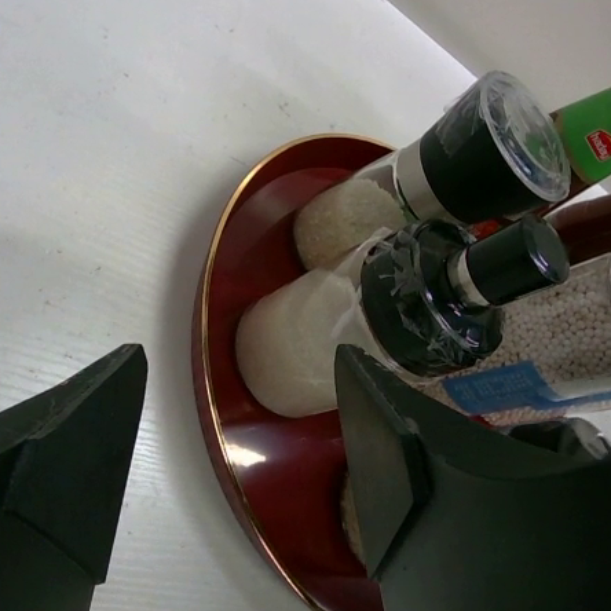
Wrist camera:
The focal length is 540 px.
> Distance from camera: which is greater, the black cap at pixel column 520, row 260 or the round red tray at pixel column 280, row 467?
round red tray
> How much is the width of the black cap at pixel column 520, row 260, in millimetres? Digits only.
22
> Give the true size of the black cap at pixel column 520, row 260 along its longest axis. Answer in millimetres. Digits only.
31
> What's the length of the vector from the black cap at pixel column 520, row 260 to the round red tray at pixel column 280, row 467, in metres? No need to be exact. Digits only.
0.15
